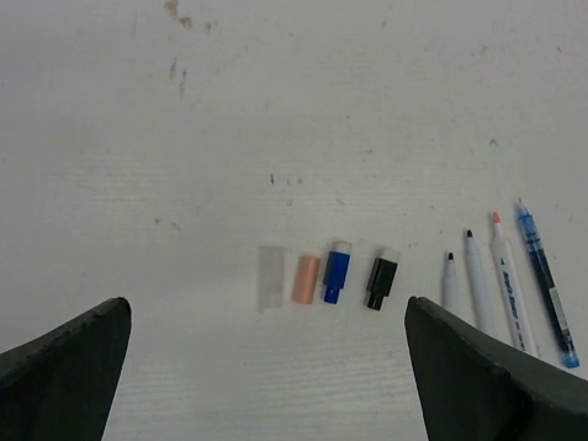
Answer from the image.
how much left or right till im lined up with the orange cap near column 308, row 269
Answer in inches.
0.5 inches to the right

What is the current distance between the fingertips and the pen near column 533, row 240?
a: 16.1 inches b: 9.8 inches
b

